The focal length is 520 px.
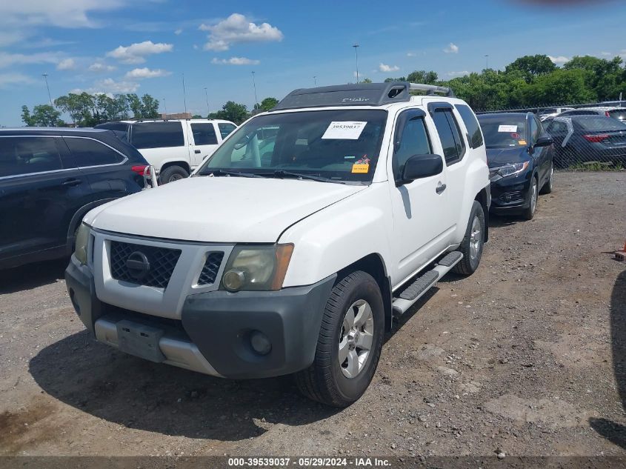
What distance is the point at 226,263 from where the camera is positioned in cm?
278

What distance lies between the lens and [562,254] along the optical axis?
653cm

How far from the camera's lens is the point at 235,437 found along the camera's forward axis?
10.1ft

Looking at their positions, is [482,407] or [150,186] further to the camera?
[150,186]

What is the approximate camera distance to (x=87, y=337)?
455cm

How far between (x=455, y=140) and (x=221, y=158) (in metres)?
2.48

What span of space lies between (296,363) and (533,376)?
1.87 metres

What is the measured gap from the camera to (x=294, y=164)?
4.02 meters

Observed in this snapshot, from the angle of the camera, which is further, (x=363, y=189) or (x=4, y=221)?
(x=4, y=221)

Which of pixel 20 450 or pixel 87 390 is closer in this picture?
pixel 20 450

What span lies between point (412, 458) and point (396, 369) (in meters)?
1.02

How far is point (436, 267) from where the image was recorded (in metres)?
4.81

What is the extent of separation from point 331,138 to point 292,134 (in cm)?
40

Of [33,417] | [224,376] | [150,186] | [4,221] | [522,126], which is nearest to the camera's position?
[224,376]

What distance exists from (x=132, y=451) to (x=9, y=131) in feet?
14.9

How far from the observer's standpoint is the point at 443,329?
4520 millimetres

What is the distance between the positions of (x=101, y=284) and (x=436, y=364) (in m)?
2.42

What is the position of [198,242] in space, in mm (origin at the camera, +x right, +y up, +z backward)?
(-627, -45, -2830)

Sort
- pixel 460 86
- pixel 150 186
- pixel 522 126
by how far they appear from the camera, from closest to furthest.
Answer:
pixel 150 186
pixel 522 126
pixel 460 86

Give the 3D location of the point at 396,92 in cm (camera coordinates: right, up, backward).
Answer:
(77, 131, -478)

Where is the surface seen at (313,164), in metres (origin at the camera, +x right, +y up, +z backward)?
(0.01, 0.53, -3.95)

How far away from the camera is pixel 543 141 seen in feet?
28.2

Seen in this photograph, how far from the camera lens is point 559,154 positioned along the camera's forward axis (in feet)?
45.4
